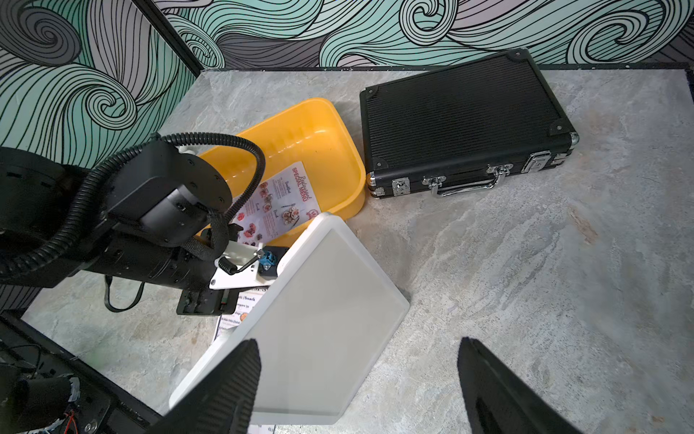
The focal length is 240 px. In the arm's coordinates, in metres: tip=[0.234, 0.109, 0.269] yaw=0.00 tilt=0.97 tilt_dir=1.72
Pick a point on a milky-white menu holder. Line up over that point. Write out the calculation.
Milky-white menu holder: pixel (326, 317)
Where the gripper would land: (392, 356)
Offset right in the image ≈ -0.053 m
Offset up in the image ≈ 0.030 m
Image right, in the arm's axes = (cos(yaw), sin(yaw)) = (cos(0.00), sin(0.00)) = (1.000, 0.000)
Image up, in the arm's axes = (-sin(yaw), cos(yaw)) = (0.000, 1.000)
Move = offset right × image right + offset up × image up = -0.053 × (1.000, 0.000) + 0.030 × (0.000, 1.000) = (-0.053, 0.030) m
Target = tip + move = (0.234, 0.109) + (-0.053, 0.030) = (0.181, 0.139) m
Length of the move = √((-0.053)² + 0.030²) = 0.061 m
Already lined up (within 0.02 m)? 0.061 ≥ 0.02, so no
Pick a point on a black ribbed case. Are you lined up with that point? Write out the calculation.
Black ribbed case: pixel (454, 121)
Where the gripper would land: (392, 356)
Offset right in the image ≈ 0.120 m
Offset up in the image ≈ 0.307 m
Image right, in the arm's axes = (cos(yaw), sin(yaw)) = (cos(0.00), sin(0.00)) = (1.000, 0.000)
Image up, in the arm's axes = (-sin(yaw), cos(yaw)) = (0.000, 1.000)
Move = offset right × image right + offset up × image up = 0.120 × (1.000, 0.000) + 0.307 × (0.000, 1.000) = (0.120, 0.307) m
Target = tip + move = (0.234, 0.109) + (0.120, 0.307) = (0.354, 0.416) m
Length of the move = √(0.120² + 0.307²) = 0.330 m
Lined up (within 0.02 m)? 0.330 ≥ 0.02, so no
